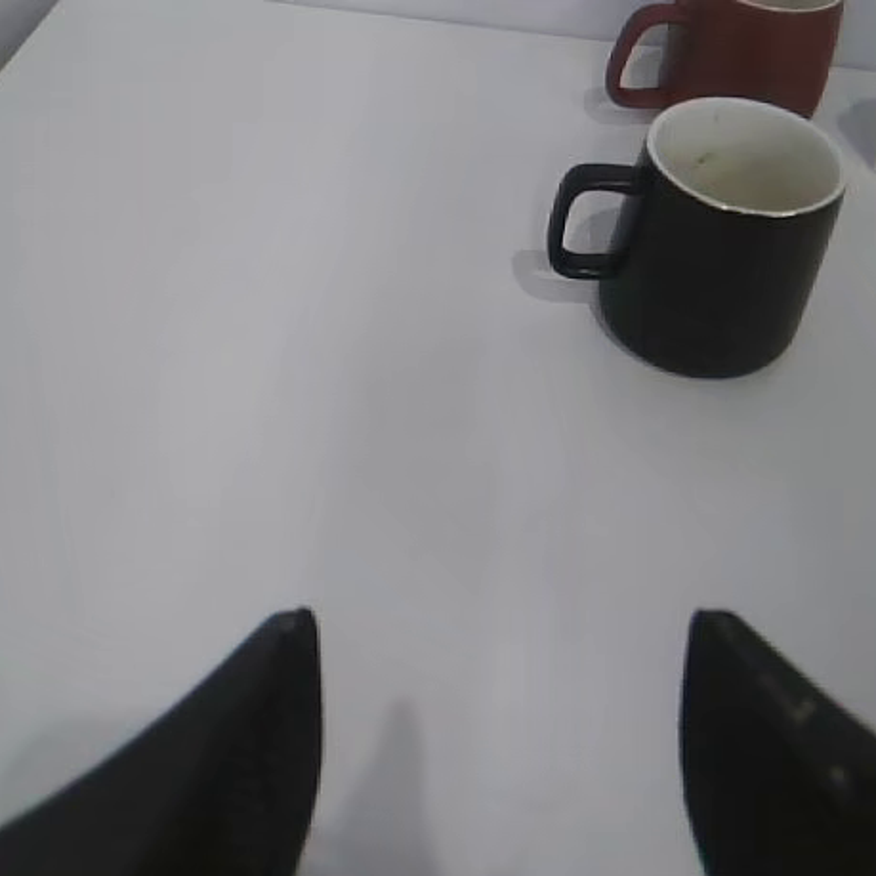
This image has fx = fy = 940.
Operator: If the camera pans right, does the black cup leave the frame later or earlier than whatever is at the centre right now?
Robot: later
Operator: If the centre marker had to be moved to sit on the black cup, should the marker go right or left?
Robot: right
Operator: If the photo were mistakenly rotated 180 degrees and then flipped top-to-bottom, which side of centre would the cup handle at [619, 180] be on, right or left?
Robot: left
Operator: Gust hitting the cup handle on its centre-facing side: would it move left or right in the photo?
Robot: right
